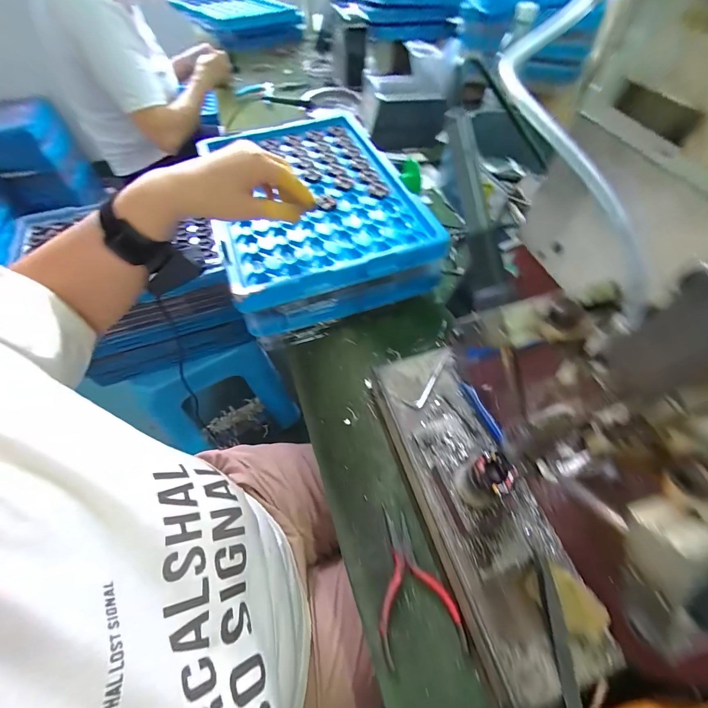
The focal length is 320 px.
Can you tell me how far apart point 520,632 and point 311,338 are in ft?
1.199

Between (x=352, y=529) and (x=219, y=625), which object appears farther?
(x=352, y=529)

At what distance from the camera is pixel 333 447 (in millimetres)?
378

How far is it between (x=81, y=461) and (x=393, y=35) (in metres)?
1.133

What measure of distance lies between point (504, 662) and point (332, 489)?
194 millimetres

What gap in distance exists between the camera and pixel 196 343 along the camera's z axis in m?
0.735

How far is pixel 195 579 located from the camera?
0.224 metres

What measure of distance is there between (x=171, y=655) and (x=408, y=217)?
1.574 ft

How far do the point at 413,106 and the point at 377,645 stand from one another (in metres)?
0.875

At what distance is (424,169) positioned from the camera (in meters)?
0.706

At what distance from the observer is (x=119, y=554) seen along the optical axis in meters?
0.195

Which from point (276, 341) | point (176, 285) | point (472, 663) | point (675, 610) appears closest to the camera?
point (675, 610)

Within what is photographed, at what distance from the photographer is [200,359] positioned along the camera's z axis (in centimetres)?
77.3

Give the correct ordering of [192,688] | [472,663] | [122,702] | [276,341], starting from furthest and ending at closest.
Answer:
1. [276,341]
2. [472,663]
3. [192,688]
4. [122,702]

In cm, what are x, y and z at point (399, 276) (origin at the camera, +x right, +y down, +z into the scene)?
(5.9, -10.0, 41.9)

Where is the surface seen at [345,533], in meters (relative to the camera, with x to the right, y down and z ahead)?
(-0.009, 0.183, 0.331)

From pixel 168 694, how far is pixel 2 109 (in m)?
2.502

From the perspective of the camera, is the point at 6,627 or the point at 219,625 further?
the point at 219,625

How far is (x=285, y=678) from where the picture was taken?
29.9 centimetres

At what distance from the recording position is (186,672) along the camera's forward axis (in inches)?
7.58

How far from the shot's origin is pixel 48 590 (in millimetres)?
159

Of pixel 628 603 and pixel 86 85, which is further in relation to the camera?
pixel 86 85

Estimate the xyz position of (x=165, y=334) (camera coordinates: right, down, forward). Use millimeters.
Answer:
(-397, -42, 682)
